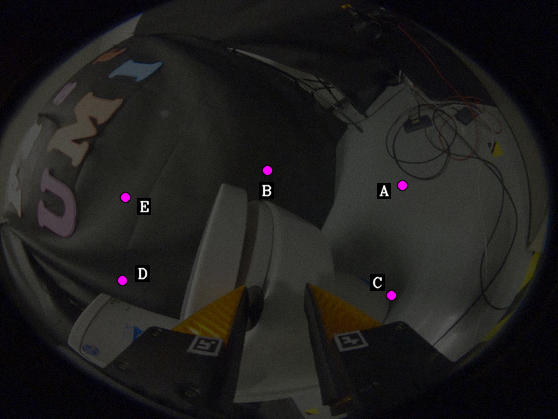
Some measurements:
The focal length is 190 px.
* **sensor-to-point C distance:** 14 inches.
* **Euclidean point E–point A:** 38 inches.
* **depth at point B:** 27 inches.
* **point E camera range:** 22 inches.
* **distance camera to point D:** 22 inches.
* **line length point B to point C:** 24 inches.
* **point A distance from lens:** 20 inches.
